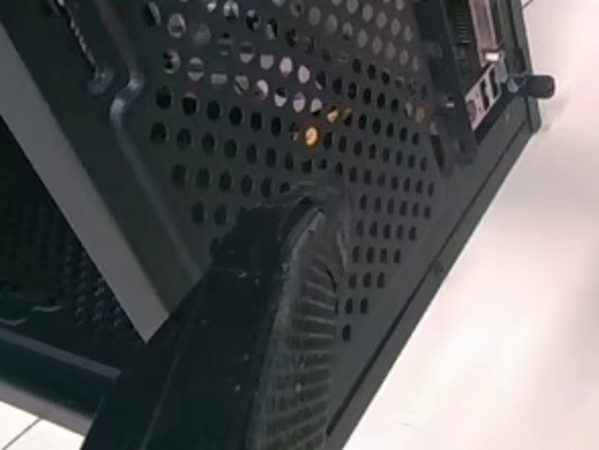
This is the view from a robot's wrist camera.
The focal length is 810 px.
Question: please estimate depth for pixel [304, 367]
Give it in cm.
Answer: Roughly 8.3 centimeters from the viewpoint.

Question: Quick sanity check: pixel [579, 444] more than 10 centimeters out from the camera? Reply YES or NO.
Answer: YES

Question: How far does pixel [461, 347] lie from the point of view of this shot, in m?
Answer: I'd say 0.267 meters.

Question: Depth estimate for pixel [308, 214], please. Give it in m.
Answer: The depth is 0.093 meters.

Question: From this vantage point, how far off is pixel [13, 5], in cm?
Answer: 14.2 centimeters or so.

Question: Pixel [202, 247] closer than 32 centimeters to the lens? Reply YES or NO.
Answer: YES

